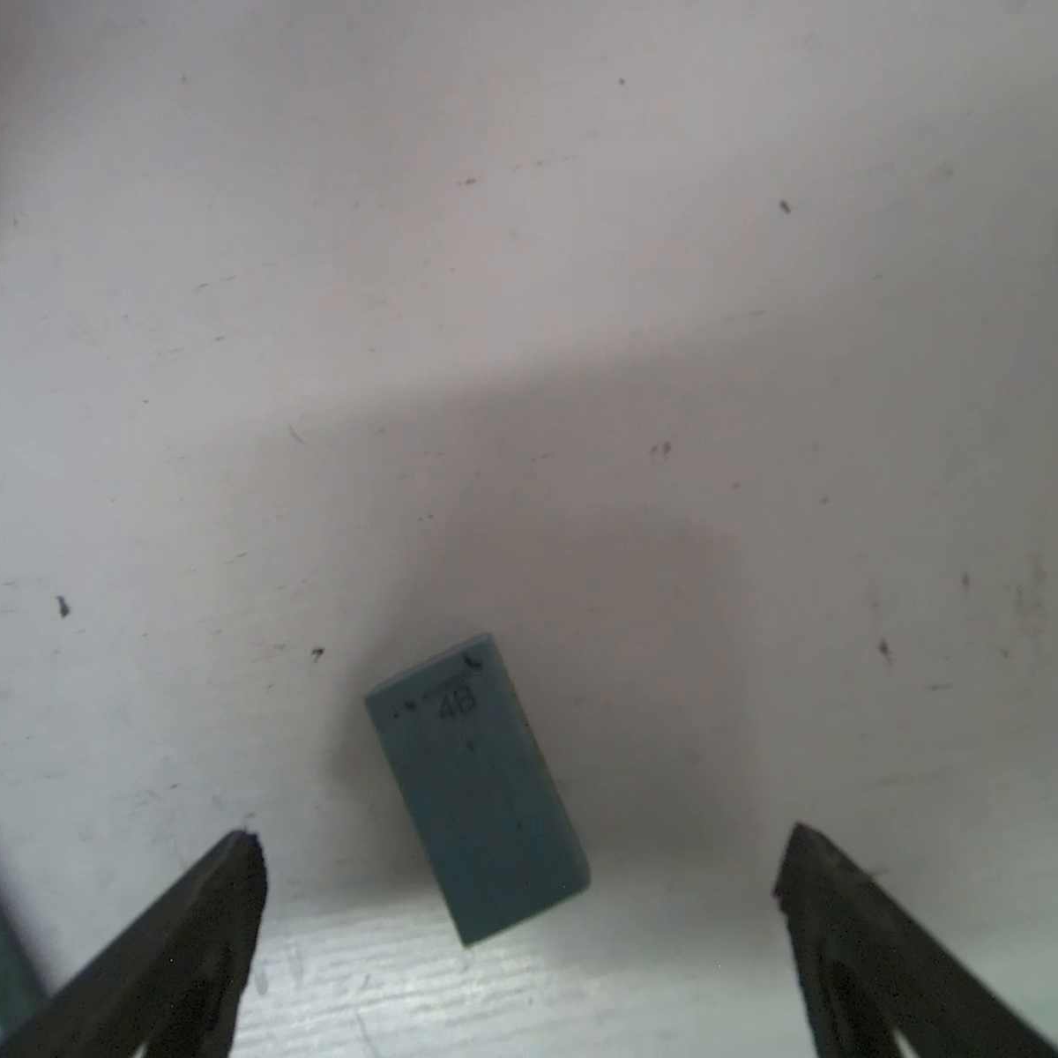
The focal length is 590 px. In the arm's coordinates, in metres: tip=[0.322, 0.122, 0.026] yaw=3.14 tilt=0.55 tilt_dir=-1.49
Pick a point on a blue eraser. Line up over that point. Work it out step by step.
Blue eraser: pixel (489, 817)
Spot straight below the gripper: (525, 839)
Gap right in the picture ≈ -0.007 m
Gap up in the picture ≈ 0.003 m
Picture right, in the arm's axes = (cos(yaw), sin(yaw)) = (cos(3.14), sin(3.14)) = (-1.000, 0.002)
Picture up, in the arm's axes = (-sin(yaw), cos(yaw)) = (-0.002, -1.000)
Move = gap right × picture right + gap up × picture up = -0.007 × (-1.000, 0.002) + 0.003 × (-0.002, -1.000) = (0.007, -0.003) m
New position = tip + move = (0.322, 0.122) + (0.007, -0.003) = (0.329, 0.119) m
Distance to move = √(0.007² + (-0.003)²) = 0.008 m
Lined up before the move (within 0.02 m)? 0.008 < 0.02, so yes
